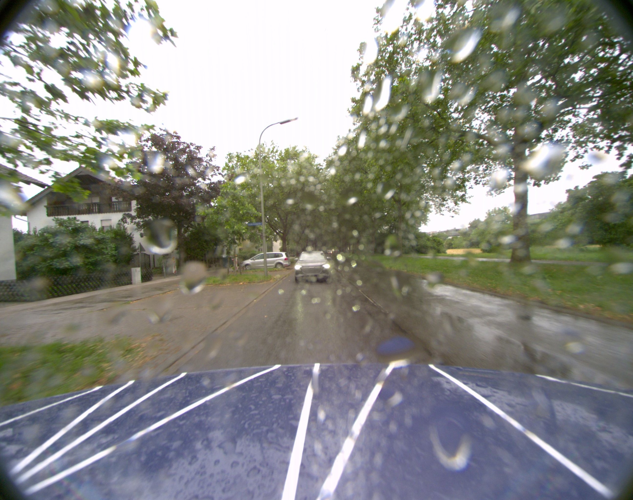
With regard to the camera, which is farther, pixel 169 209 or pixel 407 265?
pixel 169 209

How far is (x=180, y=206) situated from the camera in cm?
1758

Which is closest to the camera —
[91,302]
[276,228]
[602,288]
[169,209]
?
[602,288]

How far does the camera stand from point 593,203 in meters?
21.9

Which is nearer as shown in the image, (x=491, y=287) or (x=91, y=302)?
(x=491, y=287)

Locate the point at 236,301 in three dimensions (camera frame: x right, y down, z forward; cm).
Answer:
(-291, 175, 795)

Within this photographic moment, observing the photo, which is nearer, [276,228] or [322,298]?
[322,298]

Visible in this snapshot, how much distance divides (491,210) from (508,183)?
7119cm

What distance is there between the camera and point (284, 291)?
31.9 ft

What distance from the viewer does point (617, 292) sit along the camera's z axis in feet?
19.1

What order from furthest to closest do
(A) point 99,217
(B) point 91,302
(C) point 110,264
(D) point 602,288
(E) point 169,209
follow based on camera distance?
(A) point 99,217 → (E) point 169,209 → (C) point 110,264 → (B) point 91,302 → (D) point 602,288

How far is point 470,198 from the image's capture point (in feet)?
81.1

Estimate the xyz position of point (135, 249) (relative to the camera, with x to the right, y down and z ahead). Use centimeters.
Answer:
(-1625, -28, 1985)

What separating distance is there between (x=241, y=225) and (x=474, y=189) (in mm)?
15484

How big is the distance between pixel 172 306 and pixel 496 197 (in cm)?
2003

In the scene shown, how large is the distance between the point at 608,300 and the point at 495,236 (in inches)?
1874

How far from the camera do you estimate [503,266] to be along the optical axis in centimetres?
1161

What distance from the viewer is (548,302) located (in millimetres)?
5699

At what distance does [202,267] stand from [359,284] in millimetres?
16971

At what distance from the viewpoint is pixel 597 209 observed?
67.4 ft

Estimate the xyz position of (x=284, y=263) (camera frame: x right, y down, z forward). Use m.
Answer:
(-3.08, 0.97, 20.65)

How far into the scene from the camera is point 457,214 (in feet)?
82.5

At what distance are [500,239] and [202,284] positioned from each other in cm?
5223
